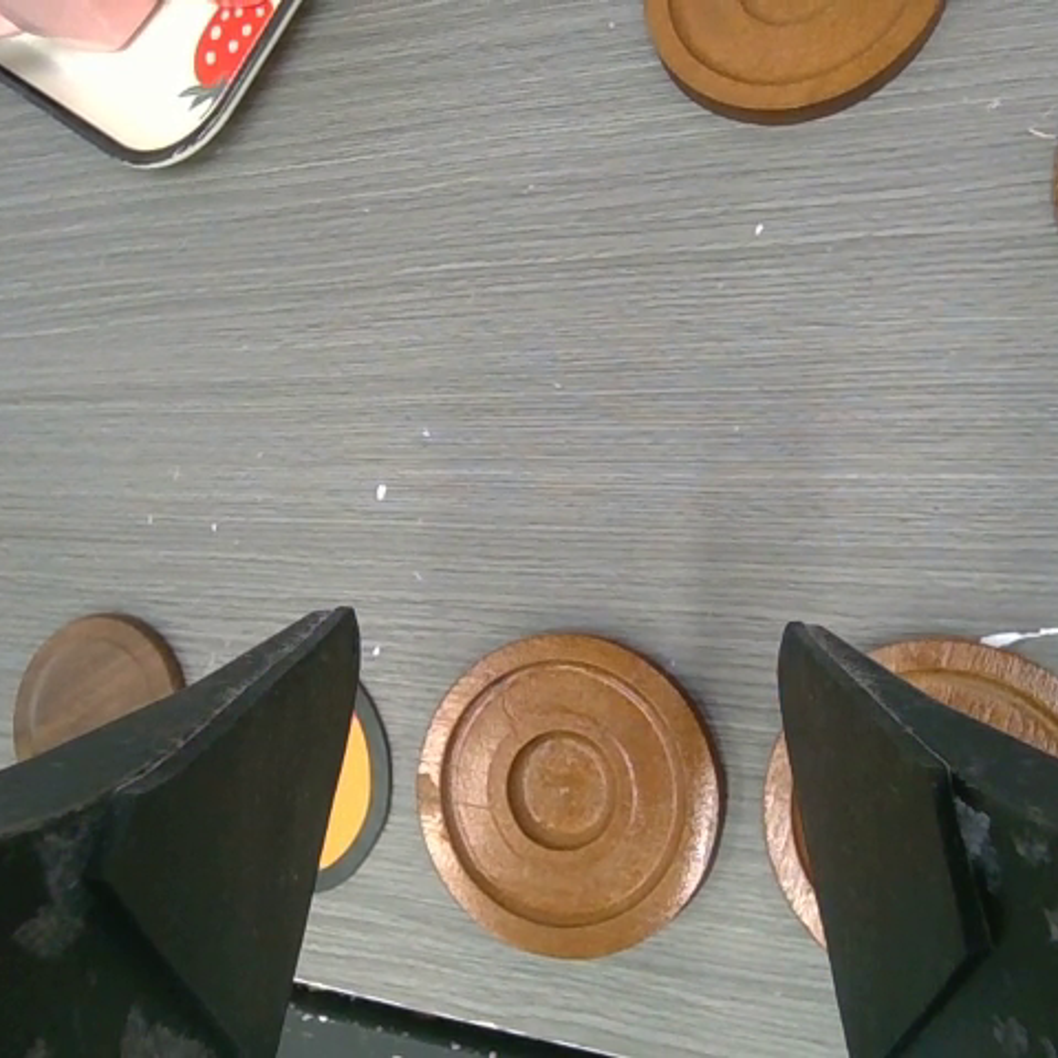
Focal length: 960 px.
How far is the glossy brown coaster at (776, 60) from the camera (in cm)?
33.8
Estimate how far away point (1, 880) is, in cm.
6.0
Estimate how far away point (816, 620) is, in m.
0.316
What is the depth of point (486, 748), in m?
0.340
